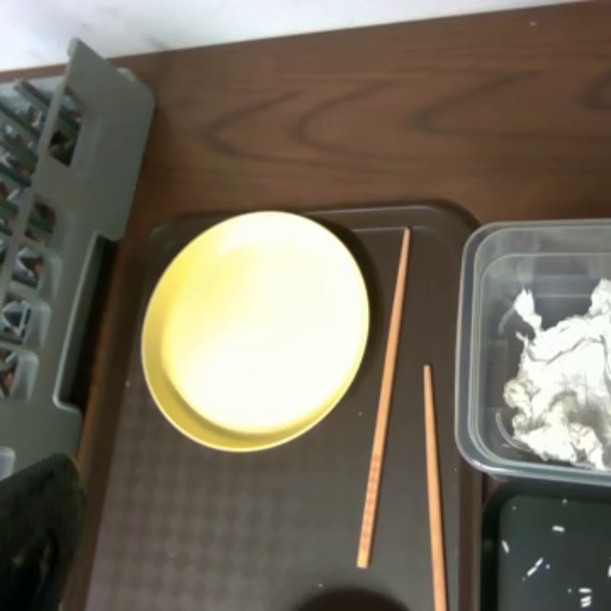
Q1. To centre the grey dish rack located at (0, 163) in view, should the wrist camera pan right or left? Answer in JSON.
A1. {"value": "left"}

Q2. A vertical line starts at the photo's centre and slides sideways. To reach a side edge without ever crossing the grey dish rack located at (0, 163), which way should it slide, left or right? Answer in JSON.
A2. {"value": "right"}

